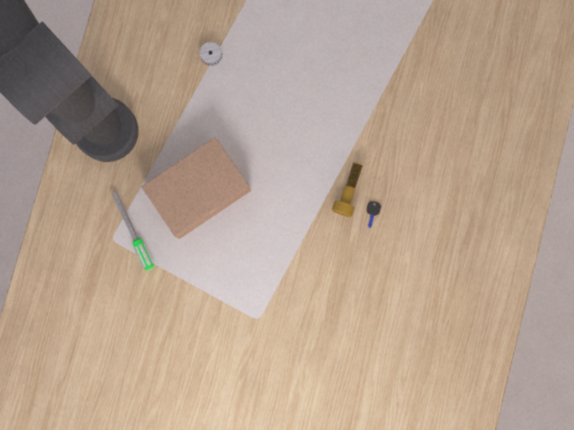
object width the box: 87 millimeters
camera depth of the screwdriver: 1142 millimeters
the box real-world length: 123 millimeters
